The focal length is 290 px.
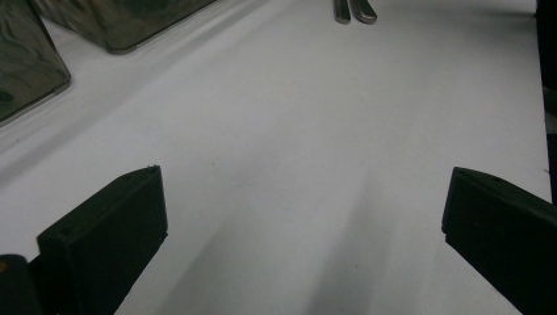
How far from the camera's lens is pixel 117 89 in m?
0.164

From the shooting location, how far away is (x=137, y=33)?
0.597 ft

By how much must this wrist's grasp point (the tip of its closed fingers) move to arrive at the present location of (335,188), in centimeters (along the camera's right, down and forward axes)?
(1.8, 0.9, 3.0)

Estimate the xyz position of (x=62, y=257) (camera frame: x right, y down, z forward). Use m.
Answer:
(-0.039, 0.018, 0.051)

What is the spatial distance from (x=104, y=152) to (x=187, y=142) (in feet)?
0.128

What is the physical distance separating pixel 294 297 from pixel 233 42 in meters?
0.172

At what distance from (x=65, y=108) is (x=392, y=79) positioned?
0.205 meters

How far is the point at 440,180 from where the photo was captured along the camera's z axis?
0.504ft

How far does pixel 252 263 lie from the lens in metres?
0.115

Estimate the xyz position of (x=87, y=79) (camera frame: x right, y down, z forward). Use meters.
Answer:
(-0.111, -0.045, 0.165)

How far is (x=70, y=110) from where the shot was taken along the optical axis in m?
0.151

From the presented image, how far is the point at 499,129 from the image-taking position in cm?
18.6

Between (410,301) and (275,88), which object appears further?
(275,88)

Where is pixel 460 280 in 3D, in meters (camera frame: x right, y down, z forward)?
(0.079, 0.054, 0.122)

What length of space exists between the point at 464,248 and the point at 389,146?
0.323 ft

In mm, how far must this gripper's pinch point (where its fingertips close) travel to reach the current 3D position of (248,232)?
36

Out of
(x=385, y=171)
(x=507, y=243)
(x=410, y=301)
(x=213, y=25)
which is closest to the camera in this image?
(x=507, y=243)

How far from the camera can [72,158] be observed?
134mm

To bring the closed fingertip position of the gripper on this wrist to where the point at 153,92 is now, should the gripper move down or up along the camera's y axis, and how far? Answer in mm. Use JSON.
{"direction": "up", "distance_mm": 44}

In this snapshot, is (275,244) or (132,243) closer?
(132,243)

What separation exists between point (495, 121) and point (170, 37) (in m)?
0.231

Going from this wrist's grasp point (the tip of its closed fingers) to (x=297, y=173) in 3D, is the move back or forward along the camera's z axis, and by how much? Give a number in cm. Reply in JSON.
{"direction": "forward", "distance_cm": 3.2}

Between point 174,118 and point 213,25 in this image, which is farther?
point 213,25

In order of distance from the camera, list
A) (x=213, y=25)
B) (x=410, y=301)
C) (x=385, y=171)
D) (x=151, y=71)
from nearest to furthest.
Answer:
(x=410, y=301) → (x=385, y=171) → (x=151, y=71) → (x=213, y=25)

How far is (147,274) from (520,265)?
0.114 meters

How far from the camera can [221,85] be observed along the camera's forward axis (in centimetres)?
17.6

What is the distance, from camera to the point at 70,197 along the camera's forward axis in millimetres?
122
